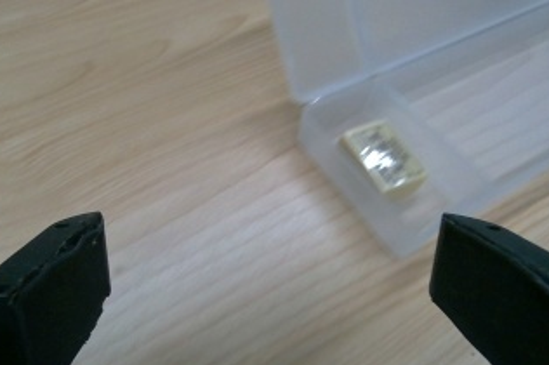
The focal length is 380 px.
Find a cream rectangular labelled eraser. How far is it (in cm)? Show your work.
Position in the image: (372, 143)
Opposite edges: (360, 127), (411, 191)
Span in pixels = √((411 − 360)² + (191 − 127)²) = 82 px
True span ≈ 3.7 cm
Depth = focal length × true span ÷ span in pixels = 380 × 3.7 ÷ 82 = 17.1 cm
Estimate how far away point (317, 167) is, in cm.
16.6
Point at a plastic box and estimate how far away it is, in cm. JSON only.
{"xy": [473, 70], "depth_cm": 20.4}
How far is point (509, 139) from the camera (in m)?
0.179
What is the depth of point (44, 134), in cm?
17.0
